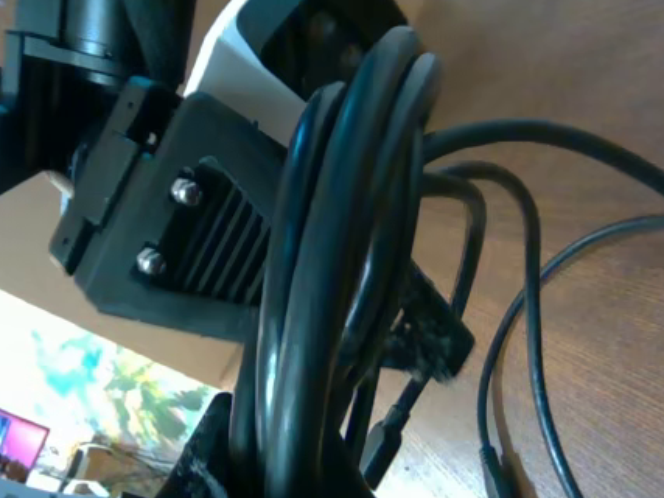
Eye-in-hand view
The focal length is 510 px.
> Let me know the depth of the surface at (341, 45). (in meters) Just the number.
0.16
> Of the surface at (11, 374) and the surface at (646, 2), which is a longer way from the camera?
surface at (11, 374)
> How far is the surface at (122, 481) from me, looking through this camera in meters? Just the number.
2.08
